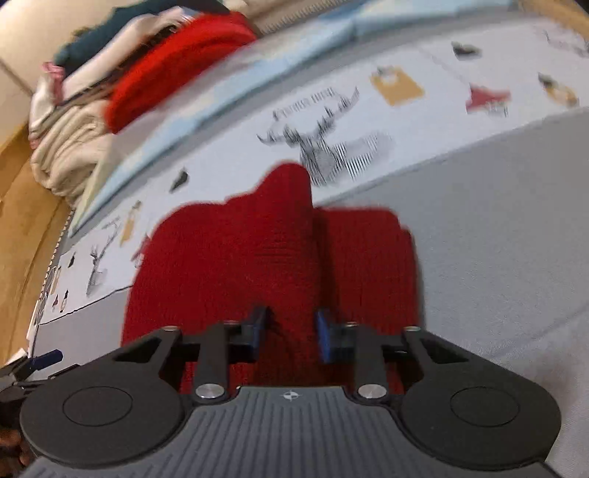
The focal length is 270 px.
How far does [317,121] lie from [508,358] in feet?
1.29

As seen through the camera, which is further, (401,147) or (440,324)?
(401,147)

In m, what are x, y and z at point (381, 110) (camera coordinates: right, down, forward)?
(0.124, -0.190, 0.342)

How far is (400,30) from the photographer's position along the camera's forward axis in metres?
0.45

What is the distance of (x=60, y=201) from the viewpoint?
1.03 metres

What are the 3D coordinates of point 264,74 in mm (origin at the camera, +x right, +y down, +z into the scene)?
(-73, -428, 589)

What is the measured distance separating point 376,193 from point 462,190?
3.65 inches

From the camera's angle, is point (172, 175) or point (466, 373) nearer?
point (466, 373)

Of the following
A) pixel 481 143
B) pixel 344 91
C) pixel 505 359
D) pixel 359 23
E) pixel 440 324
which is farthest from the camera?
pixel 359 23

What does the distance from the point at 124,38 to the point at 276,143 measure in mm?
771

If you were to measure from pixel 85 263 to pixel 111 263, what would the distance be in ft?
0.75

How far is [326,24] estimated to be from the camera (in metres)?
0.58

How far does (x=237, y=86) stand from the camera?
633 millimetres

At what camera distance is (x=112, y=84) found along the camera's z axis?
0.72m

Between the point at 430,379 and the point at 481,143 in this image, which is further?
the point at 481,143

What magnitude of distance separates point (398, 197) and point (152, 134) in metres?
0.83

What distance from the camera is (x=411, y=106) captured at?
317mm

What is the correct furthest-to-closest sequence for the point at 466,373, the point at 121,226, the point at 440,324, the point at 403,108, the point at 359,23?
the point at 121,226 > the point at 359,23 > the point at 403,108 > the point at 440,324 > the point at 466,373

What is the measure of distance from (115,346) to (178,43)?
0.81 m

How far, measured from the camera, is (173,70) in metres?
0.64

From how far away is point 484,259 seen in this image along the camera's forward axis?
190 millimetres

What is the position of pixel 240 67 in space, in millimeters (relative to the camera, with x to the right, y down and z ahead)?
(-154, -520, 671)

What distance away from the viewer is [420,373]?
0.206ft
